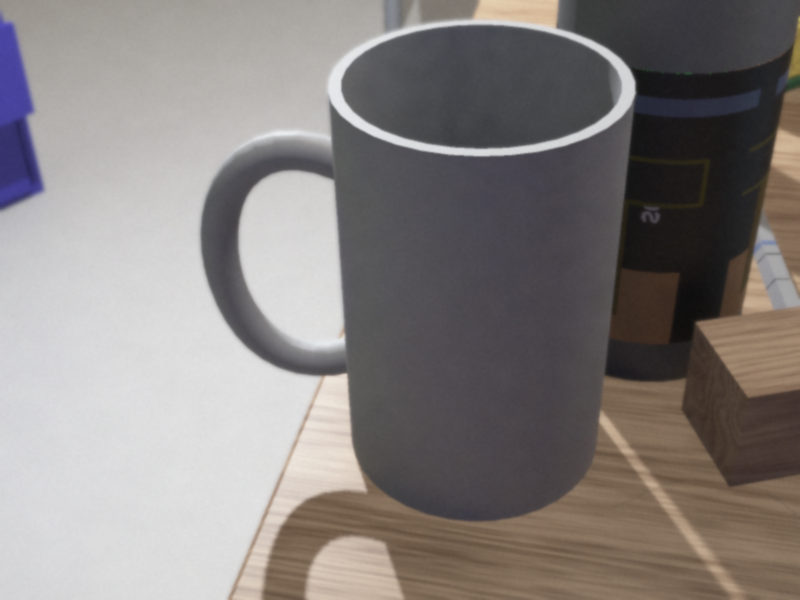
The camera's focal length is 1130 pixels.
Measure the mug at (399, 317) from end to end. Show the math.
Physical span: about 12.5 cm
Endpoints: (381, 489), (432, 23)
Span in the image = sqrt((432 - 381)^2 + (489 - 23)^2) = 469 px
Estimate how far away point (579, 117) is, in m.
0.291
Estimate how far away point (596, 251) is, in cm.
26.4
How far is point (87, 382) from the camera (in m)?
1.510
